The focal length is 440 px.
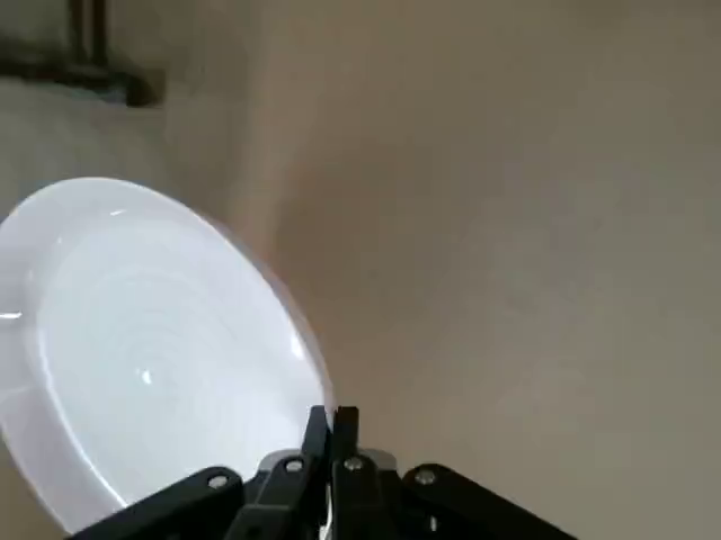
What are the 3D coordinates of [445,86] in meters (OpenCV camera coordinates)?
(0.055, -0.122, 0.285)

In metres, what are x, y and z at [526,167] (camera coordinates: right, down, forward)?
(0.113, -0.072, 0.300)

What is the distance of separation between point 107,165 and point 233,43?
4.92 inches

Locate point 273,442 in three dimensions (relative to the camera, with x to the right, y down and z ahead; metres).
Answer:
(-0.036, 0.069, 0.176)

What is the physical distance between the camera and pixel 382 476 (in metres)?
0.111

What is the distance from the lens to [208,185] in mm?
310

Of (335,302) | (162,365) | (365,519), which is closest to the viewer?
(365,519)

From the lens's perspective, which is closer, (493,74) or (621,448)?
(493,74)

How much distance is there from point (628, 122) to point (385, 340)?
22.8 cm

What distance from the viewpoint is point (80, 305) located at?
184mm

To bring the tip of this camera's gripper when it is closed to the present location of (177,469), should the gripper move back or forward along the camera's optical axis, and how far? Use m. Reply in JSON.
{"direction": "forward", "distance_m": 0.039}

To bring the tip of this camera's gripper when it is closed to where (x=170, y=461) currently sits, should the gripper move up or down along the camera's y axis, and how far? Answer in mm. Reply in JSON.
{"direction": "down", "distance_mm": 31}

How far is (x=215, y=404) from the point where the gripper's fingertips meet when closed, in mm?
60

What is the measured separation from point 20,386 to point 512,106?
1.029 ft

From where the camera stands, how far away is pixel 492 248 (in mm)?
319

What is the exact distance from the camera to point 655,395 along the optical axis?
0.353 m

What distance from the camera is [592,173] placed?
0.983ft

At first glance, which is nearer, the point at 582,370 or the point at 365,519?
the point at 365,519

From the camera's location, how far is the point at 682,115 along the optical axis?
0.286 meters

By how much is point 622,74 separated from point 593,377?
225mm

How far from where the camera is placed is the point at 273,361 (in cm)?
16.5

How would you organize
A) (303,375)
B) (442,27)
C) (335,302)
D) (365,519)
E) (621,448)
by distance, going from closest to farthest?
(365,519) < (303,375) < (442,27) < (335,302) < (621,448)

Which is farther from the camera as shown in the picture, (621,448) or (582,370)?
(621,448)

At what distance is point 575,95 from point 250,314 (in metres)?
0.256

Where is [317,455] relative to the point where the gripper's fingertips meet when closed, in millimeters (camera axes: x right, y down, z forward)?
(-4, -5, -38)

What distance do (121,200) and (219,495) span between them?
0.106 metres

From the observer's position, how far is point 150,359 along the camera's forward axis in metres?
0.185
